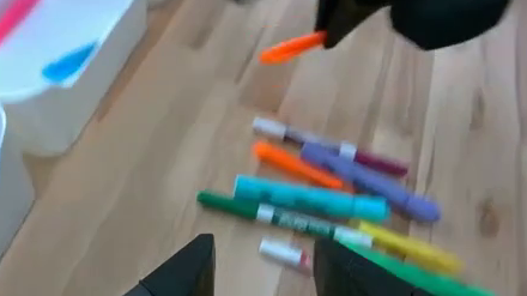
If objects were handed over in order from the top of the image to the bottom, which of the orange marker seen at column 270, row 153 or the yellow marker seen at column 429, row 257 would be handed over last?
The yellow marker
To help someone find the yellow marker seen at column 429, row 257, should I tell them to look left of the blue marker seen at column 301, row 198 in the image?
No
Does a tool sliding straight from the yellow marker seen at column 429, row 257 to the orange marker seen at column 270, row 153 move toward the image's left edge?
Yes
